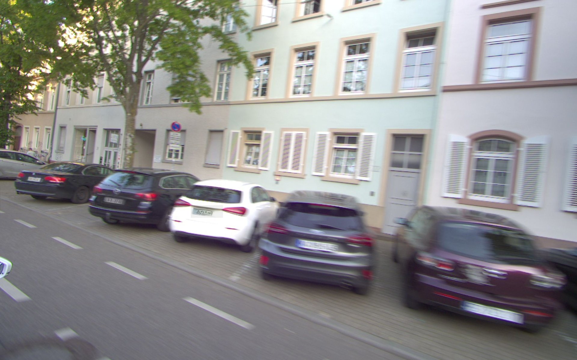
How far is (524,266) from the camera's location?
11.4ft

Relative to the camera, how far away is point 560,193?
7676 mm

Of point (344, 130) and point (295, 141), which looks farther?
point (295, 141)

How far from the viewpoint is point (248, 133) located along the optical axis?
1328 cm

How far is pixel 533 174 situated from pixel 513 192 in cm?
63

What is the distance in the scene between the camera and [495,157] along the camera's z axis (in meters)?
8.56

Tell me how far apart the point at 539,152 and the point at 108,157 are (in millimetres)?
21777

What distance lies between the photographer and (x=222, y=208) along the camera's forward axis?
5.92 meters

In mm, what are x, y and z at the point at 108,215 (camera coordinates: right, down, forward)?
(-3989, 576, 6538)

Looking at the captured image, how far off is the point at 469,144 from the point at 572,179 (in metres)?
2.45

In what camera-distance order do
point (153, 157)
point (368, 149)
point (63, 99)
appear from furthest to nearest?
point (63, 99) > point (153, 157) > point (368, 149)

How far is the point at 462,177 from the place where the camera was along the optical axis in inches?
345

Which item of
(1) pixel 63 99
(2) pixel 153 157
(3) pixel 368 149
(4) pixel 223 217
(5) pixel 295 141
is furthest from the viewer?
(1) pixel 63 99

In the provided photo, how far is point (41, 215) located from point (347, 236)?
843 cm

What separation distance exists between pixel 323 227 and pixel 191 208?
3095 mm

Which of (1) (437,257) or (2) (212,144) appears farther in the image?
(2) (212,144)

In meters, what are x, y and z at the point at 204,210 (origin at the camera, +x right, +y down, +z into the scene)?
(-1.69, 0.43, 5.92)

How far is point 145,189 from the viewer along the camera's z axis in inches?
269

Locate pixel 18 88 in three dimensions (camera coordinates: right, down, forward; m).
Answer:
(-14.08, -4.96, 15.40)

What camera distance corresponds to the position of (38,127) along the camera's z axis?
81.7 feet

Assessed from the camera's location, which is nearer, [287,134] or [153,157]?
[287,134]

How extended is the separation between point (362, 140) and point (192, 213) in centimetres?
662

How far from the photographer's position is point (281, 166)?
1209 centimetres
